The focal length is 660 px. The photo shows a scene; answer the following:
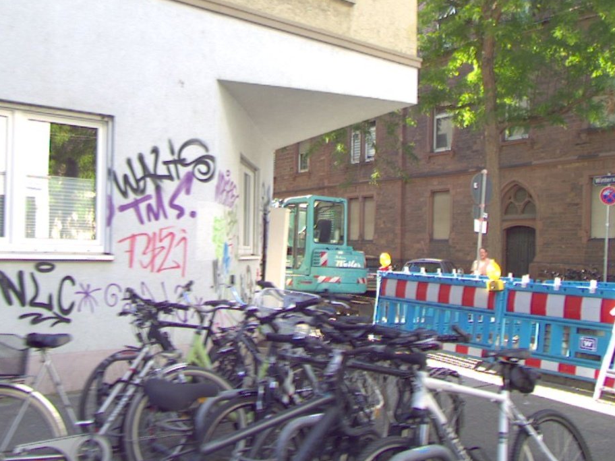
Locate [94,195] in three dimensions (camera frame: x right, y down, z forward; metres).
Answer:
(-2.11, -0.34, 6.36)

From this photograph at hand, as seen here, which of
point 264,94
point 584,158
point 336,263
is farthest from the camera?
point 584,158

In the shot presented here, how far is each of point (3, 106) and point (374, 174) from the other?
69.5ft

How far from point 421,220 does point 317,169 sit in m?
7.61

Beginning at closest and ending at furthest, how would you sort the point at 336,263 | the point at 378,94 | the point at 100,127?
the point at 100,127, the point at 378,94, the point at 336,263

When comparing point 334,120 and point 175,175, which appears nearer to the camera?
point 175,175

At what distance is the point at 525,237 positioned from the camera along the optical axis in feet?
86.0

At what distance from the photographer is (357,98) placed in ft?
30.9

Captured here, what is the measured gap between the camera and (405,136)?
99.3 ft

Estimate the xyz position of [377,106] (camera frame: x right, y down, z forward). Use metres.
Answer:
(0.98, -1.74, 9.95)

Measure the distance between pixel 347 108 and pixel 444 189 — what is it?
1932 cm

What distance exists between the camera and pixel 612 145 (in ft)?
76.1

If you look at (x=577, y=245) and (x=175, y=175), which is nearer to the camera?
(x=175, y=175)

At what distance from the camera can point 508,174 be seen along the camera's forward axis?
26238mm

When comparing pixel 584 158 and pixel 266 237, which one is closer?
pixel 266 237

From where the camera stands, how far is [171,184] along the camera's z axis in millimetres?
6830

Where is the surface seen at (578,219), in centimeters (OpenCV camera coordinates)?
(896, -35, 2401)

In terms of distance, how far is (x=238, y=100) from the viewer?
8900 millimetres

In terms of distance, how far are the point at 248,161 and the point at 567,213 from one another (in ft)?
55.6

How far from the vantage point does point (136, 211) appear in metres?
6.54

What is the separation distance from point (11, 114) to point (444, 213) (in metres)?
24.4

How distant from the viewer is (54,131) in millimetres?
9937

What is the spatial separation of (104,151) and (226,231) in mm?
2325
